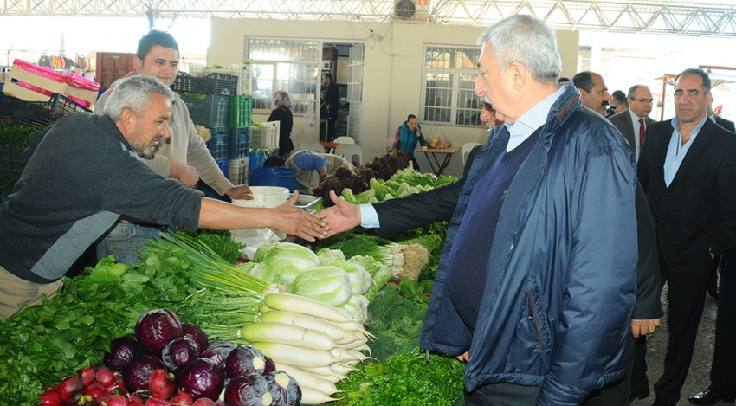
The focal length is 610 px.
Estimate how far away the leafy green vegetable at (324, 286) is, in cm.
265.8
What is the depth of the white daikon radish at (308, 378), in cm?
226.4
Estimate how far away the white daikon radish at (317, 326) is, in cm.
242.0
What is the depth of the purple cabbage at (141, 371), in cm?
192.6
